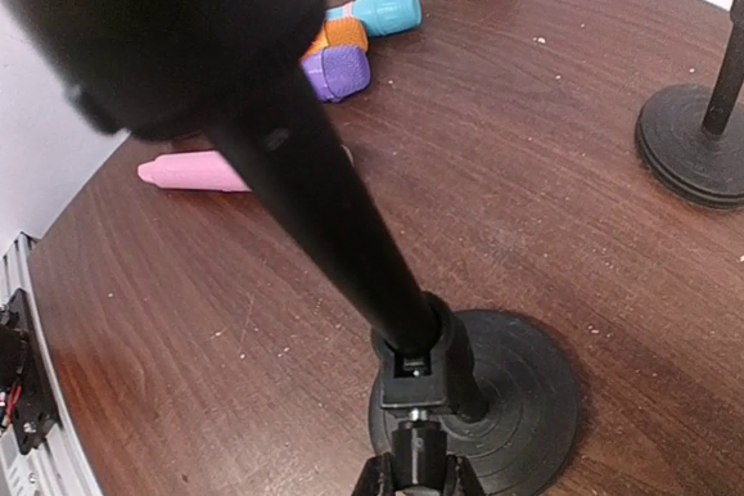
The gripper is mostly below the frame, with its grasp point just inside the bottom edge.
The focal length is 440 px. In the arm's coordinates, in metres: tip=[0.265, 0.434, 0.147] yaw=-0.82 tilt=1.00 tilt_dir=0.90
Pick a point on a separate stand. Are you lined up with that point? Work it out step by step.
Separate stand: pixel (702, 141)
Spot straight below the gripper: (474, 480)
Error right in the image ~ 0.174 m
Error up in the image ~ 0.182 m
Image right, in the arm's axes = (cos(yaw), sin(yaw)) = (cos(-0.82), sin(-0.82)) = (0.682, -0.731)
Image up, in the arm's axes = (-sin(yaw), cos(yaw)) = (0.731, 0.682)
Move = error right * image right + error up * image up = 0.174 * (0.682, -0.731) + 0.182 * (0.731, 0.682) = (0.252, -0.003) m
Target = tip + move = (0.265, 0.434) + (0.252, -0.003) = (0.517, 0.431) m
Distance to move = sqrt(0.252**2 + (-0.003)**2) = 0.252 m
Lined up (within 0.02 m)? 0.252 >= 0.02, so no
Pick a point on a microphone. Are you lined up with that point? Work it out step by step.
Microphone: pixel (393, 12)
Spot straight below the gripper: (474, 480)
Error right in the image ~ -0.038 m
Error up in the image ~ 0.380 m
Image right, in the arm's axes = (cos(yaw), sin(yaw)) = (cos(-0.82), sin(-0.82)) = (0.682, -0.731)
Image up, in the arm's axes = (-sin(yaw), cos(yaw)) = (0.731, 0.682)
Move = error right * image right + error up * image up = -0.038 * (0.682, -0.731) + 0.380 * (0.731, 0.682) = (0.252, 0.287) m
Target = tip + move = (0.265, 0.434) + (0.252, 0.287) = (0.517, 0.721) m
Distance to move = sqrt(0.252**2 + 0.287**2) = 0.382 m
Lined up (within 0.02 m)? 0.382 >= 0.02, so no
